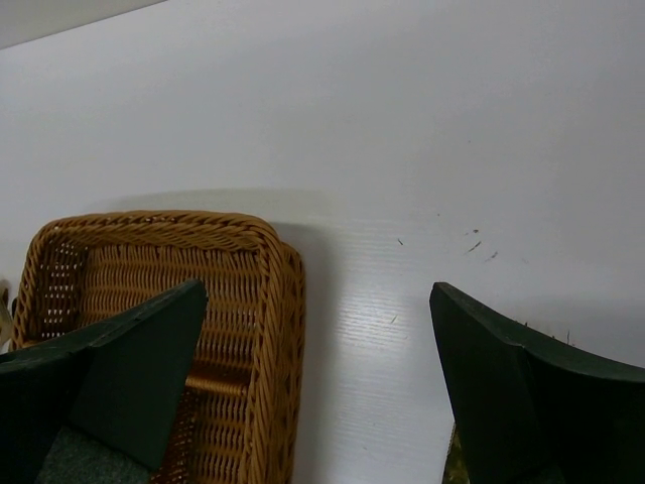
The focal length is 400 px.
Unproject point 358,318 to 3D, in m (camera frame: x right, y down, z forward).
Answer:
(0.021, 0.062, 0.312)

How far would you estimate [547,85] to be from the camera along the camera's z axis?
0.954 feet

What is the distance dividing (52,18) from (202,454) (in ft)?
1.970

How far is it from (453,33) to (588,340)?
256 millimetres

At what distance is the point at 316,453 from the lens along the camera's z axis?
304mm

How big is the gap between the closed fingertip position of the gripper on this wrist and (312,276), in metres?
0.185

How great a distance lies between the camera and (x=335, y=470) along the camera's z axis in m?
0.297

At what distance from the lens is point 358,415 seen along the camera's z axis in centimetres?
29.8

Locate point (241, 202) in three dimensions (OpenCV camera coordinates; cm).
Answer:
(-8.6, -3.5, 37.6)

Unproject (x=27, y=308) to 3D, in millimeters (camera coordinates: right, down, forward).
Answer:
(-295, 67, 380)

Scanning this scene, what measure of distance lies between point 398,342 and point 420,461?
0.270ft

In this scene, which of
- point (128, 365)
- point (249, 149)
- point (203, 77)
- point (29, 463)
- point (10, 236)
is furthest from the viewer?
point (10, 236)

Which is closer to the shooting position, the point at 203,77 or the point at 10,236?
the point at 203,77

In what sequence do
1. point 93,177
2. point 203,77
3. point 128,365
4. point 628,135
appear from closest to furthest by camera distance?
point 128,365, point 628,135, point 203,77, point 93,177

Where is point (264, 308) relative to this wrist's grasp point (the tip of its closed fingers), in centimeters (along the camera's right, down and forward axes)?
(-4.1, 2.9, 12.9)

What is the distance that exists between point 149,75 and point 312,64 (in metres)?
0.217

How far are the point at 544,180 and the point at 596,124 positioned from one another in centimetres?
5.2

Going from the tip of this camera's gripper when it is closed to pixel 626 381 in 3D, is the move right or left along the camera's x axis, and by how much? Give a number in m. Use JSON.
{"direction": "right", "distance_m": 0.046}

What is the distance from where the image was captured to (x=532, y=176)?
0.283 m

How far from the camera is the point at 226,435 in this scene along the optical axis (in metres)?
0.329

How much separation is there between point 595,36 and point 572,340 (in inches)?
8.58

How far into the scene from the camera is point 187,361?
13.2cm

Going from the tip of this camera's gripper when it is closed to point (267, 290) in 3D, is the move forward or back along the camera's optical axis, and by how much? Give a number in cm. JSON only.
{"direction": "forward", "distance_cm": 12.8}

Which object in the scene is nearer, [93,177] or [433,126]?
[433,126]

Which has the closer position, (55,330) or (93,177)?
(55,330)

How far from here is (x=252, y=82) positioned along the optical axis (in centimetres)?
40.0

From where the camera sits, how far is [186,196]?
40.3cm
